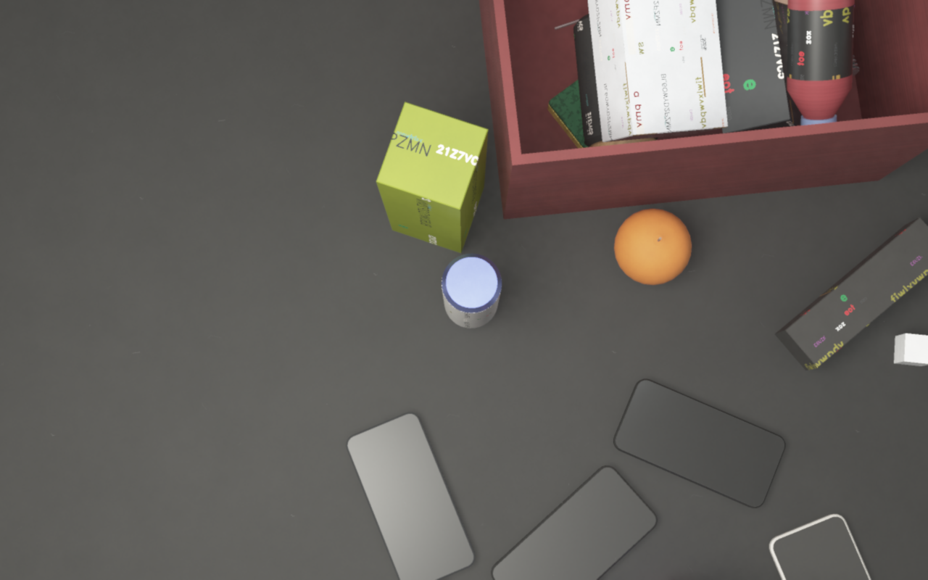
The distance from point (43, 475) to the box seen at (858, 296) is 806 millimeters.
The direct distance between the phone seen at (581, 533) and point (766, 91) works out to 444 millimeters.
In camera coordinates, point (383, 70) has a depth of 1174 millimeters.
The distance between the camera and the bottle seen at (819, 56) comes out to 963 millimeters.
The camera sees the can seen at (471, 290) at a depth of 1007 millimeters.
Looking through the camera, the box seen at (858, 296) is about 1101 millimeters away.
